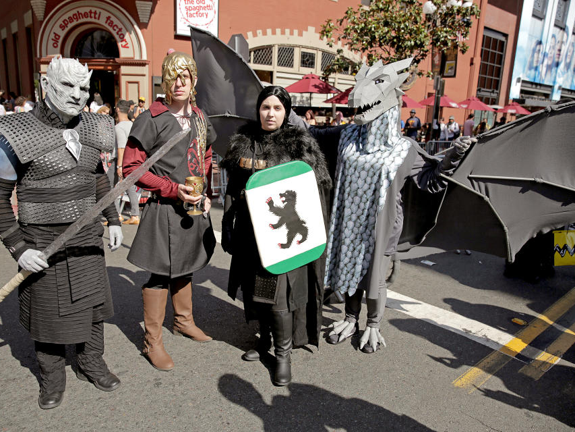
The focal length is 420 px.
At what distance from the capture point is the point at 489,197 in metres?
3.14

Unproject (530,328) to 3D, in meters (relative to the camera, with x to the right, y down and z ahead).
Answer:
(2.19, 1.01, 3.83)

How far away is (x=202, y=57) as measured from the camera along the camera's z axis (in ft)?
11.4

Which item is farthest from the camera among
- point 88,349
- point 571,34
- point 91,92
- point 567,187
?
point 571,34

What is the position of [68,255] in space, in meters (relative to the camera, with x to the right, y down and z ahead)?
(-1.22, 0.22, 2.29)

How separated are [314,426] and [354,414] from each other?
27cm

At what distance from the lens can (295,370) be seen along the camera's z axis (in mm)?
2938

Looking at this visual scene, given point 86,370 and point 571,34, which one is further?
point 571,34

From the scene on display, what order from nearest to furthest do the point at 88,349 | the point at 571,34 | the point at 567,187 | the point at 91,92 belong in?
the point at 88,349
the point at 567,187
the point at 91,92
the point at 571,34

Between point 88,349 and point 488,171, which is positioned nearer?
point 88,349

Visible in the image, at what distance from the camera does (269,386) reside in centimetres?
273

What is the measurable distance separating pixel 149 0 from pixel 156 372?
11.8 m

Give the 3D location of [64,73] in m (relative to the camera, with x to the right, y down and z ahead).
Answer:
(-1.15, -0.73, 2.12)

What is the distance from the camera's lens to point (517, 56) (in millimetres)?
21529

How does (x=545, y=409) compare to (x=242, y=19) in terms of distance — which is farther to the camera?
(x=242, y=19)

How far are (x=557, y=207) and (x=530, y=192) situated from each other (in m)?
0.22

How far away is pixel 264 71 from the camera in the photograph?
14.4m

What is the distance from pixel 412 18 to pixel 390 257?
26.5 feet

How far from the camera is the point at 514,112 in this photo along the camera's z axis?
1748cm

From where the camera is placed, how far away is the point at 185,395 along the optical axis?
258cm

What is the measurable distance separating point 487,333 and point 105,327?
321 centimetres

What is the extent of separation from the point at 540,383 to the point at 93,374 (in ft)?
9.81

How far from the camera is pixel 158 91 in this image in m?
12.5
